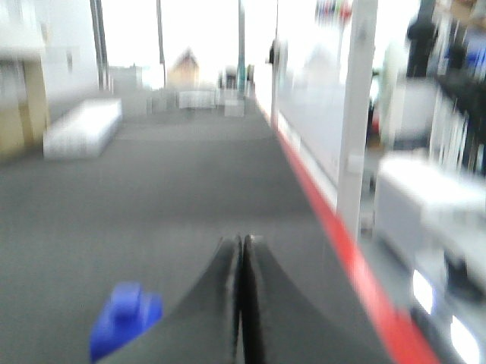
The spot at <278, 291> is 0.218m above the table.
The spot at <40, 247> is 0.000m above the table.
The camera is 0.269m above the table.
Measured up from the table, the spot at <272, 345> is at 0.220m.
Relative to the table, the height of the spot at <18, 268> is 0.000m.
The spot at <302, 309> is 0.218m above the table.
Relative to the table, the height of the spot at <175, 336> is 0.220m.
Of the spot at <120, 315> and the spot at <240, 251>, the spot at <240, 251> is higher.
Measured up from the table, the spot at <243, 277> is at 0.214m.
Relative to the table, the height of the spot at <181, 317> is 0.219m.
